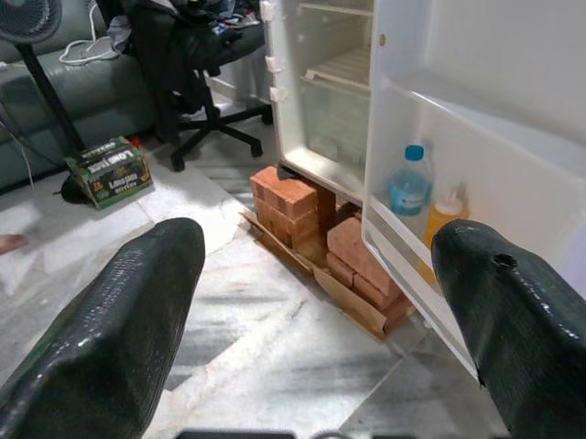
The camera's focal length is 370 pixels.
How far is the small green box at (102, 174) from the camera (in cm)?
124.2
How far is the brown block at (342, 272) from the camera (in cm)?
97.5
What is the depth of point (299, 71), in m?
0.964
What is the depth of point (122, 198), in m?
1.391
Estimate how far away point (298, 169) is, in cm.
104.5
